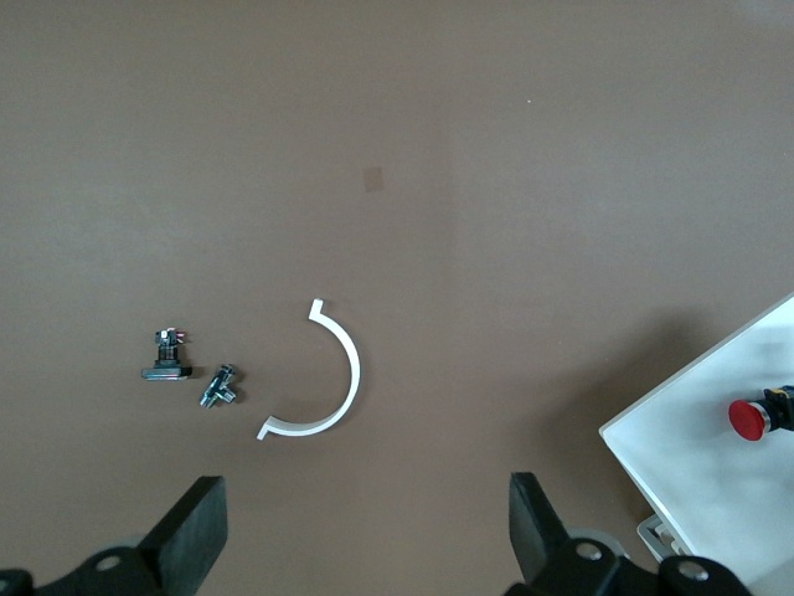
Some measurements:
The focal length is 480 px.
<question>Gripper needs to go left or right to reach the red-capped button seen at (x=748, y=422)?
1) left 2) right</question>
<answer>2</answer>
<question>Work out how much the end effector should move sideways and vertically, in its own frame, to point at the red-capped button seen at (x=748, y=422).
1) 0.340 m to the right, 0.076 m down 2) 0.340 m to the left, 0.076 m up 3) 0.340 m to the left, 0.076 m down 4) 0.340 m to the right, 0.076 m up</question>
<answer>1</answer>
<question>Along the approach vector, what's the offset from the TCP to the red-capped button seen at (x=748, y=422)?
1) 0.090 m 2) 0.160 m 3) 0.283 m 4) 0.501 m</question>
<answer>3</answer>
